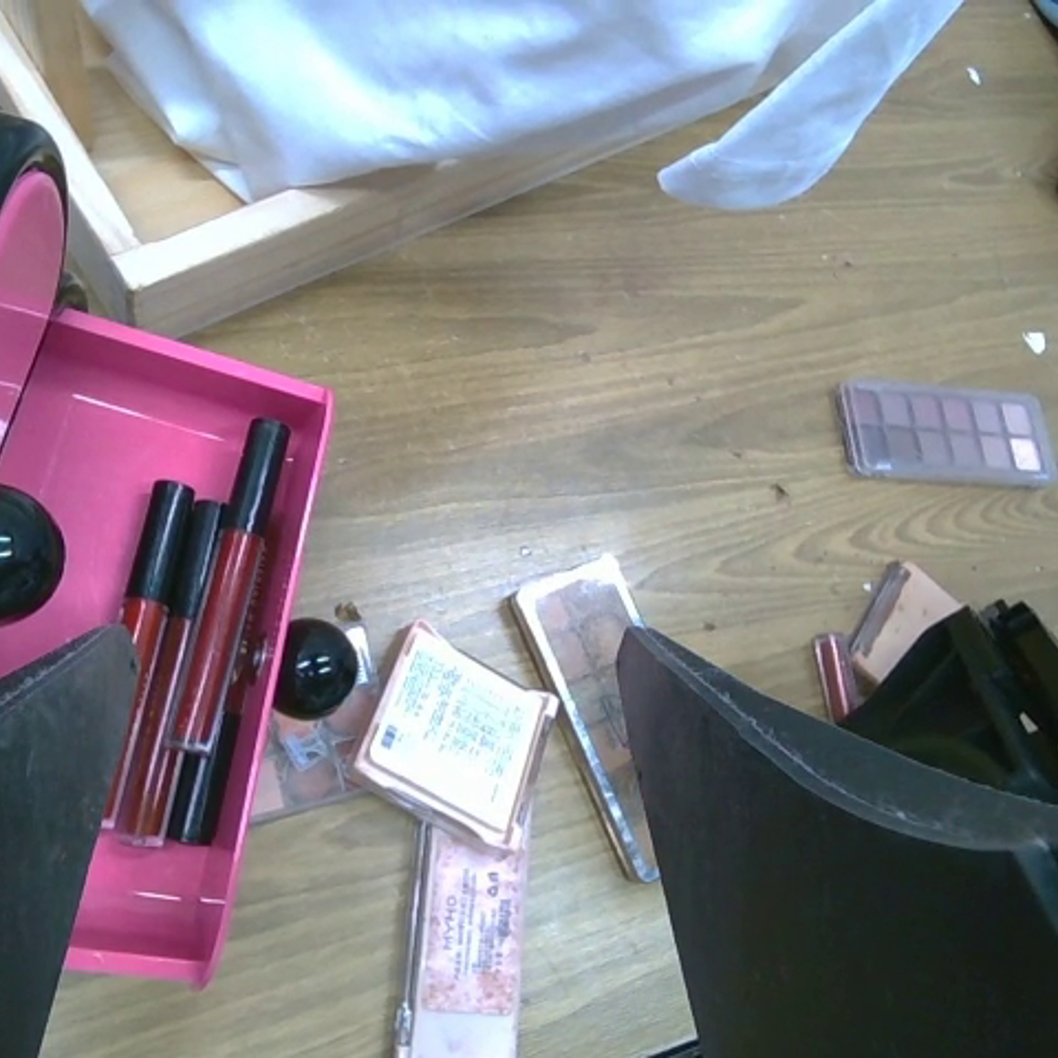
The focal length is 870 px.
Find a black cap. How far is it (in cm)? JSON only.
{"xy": [261, 463], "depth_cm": 26.6}
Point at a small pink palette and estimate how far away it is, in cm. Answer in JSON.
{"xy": [918, 430], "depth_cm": 45.7}
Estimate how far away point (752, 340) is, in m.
0.451
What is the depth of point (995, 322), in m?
0.504
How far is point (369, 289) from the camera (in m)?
0.400
